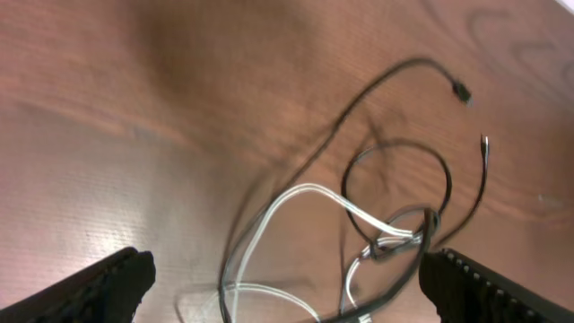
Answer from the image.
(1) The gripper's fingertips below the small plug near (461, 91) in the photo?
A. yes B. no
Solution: A
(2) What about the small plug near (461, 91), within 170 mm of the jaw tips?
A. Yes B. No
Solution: B
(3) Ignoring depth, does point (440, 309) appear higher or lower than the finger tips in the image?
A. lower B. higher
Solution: A
